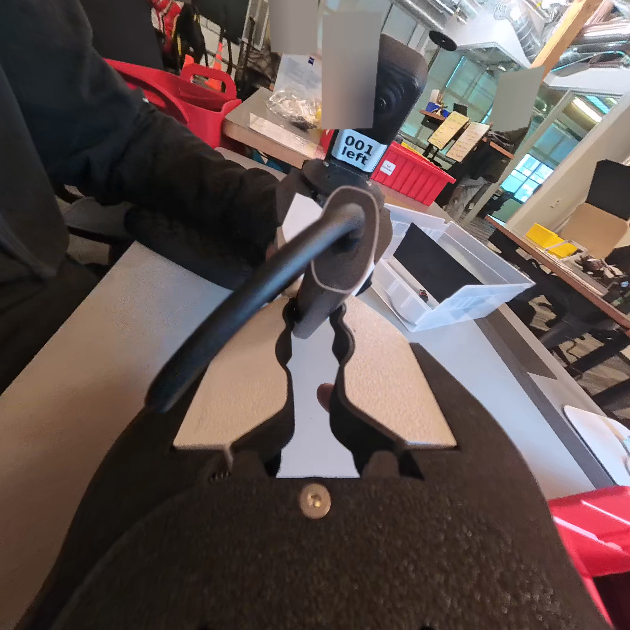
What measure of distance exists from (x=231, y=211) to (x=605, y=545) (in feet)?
1.427

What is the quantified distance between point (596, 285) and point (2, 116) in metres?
2.490

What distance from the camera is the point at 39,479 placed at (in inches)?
5.43

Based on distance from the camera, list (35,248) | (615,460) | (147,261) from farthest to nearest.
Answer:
1. (615,460)
2. (147,261)
3. (35,248)

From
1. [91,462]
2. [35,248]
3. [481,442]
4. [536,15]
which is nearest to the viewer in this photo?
[481,442]

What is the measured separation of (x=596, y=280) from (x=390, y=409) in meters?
2.703

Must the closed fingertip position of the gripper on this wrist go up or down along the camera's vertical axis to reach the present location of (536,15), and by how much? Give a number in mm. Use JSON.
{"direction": "up", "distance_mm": 4217}

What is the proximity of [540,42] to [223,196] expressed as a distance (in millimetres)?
6376

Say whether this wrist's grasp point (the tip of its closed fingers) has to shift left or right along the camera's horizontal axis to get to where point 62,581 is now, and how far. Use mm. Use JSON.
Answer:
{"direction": "left", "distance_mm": 41}

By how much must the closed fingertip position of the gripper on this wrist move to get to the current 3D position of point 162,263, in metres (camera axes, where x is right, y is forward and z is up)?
(-0.163, 0.139, 0.046)

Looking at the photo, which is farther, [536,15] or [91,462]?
[536,15]

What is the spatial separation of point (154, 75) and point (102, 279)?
3.002 feet

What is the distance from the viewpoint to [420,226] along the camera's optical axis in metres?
0.540

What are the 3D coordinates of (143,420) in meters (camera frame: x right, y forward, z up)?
(-0.044, 0.068, -0.027)

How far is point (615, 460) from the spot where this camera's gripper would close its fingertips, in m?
0.511

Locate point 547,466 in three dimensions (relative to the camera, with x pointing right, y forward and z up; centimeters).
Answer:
(26.8, 30.4, -17.4)

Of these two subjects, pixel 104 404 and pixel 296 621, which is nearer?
pixel 296 621

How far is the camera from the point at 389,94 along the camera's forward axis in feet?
0.555

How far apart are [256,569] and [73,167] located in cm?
39.0

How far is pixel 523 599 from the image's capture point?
3.9 centimetres

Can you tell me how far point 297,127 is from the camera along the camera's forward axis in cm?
94.8

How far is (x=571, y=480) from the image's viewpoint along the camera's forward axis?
0.303m

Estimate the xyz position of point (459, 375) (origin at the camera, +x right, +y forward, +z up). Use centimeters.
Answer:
(19.8, 36.2, -8.2)

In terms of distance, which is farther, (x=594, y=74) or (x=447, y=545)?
(x=594, y=74)

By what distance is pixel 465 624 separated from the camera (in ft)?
0.121

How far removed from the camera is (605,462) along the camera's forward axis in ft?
1.147

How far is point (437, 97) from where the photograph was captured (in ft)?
10.698
